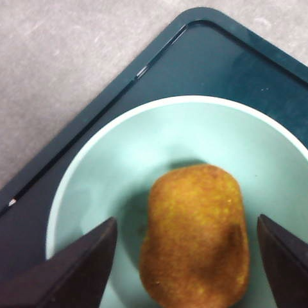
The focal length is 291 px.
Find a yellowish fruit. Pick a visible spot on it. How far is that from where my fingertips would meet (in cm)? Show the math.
Where the fingertips would meet: at (190, 224), depth: about 12.3 cm
Yellowish fruit: at (194, 233), depth: about 13.1 cm
Forward = object depth - fingertip depth = 13.1 - 12.3 = 0.8 cm
Right of the fingertips: about 0.2 cm
Down from the fingertips: about 0.6 cm
Straight-line distance = sqrt(forward^2 + right^2 + down^2) = sqrt(0.8^2 + 0.2^2 + 0.6^2) = 1.0 cm
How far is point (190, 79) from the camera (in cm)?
21.1
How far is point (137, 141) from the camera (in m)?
0.154
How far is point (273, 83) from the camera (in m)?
0.213
